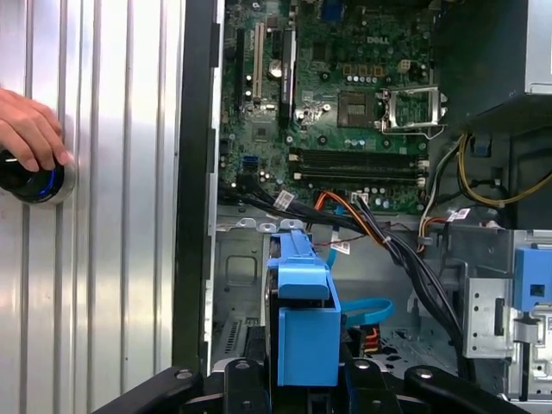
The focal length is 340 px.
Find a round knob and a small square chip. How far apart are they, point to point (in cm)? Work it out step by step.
Round knob: at (45, 185), depth ≈ 37.6 cm
Small square chip: at (355, 107), depth ≈ 39.8 cm
Difference across the image ≈ 36.1 cm
Depth difference = 39.8 - 37.6 = 2.2 cm
Straight-line distance = √(difference across the image² + depth difference²) = √(36.1² + 2.2²) = 36.2 cm
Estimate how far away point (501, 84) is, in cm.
28.7
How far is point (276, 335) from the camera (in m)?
0.119
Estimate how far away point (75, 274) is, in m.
0.410
